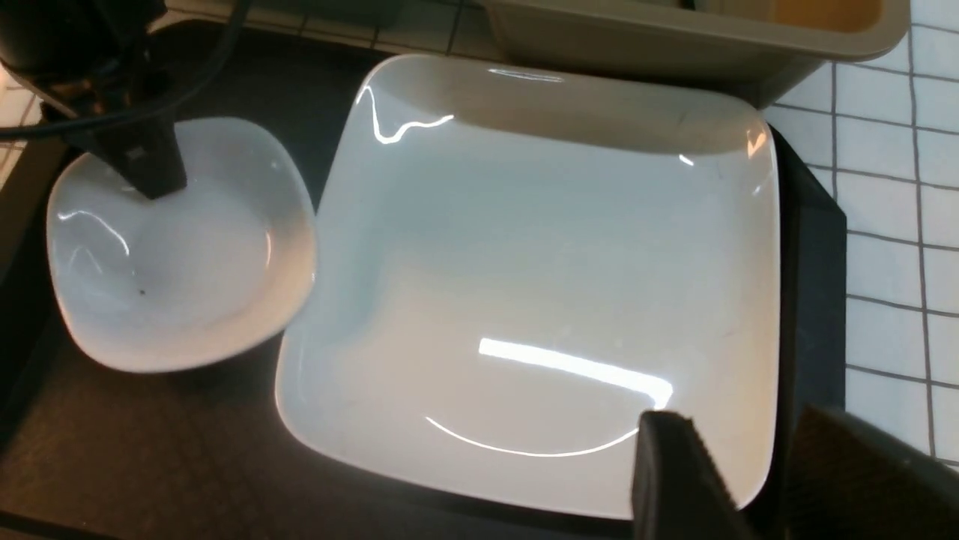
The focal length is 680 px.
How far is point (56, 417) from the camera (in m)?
0.33
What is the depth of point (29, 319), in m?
0.34
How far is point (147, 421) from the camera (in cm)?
33.2
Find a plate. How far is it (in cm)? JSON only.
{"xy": [544, 298], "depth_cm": 36.2}
